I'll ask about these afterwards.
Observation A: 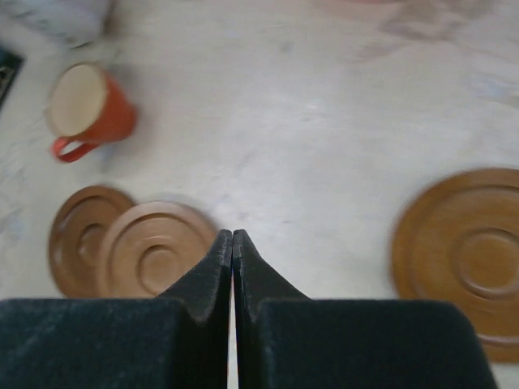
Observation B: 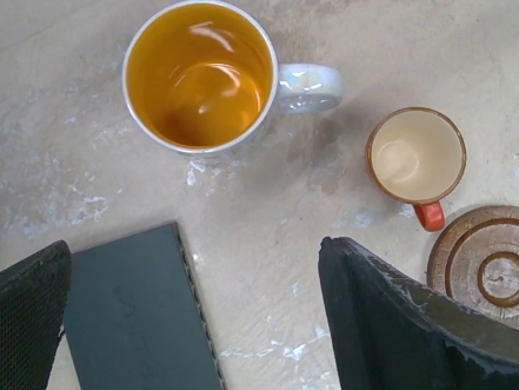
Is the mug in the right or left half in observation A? left
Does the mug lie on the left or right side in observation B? right
